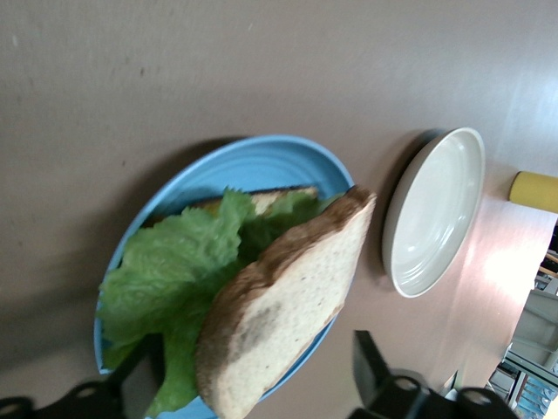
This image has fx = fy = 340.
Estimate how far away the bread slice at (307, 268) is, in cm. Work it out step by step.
True span: about 13.3 cm
Edge pixels: (199, 393), (372, 195)
Span in the image = sqrt((372 - 199)^2 + (393 - 195)^2) = 263 px
Distance from the camera = focal length * true span / span in the image = 340 * 13.3 / 263 = 17.2 cm
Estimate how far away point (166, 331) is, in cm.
16.5
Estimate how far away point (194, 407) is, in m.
0.22
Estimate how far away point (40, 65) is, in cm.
13.6
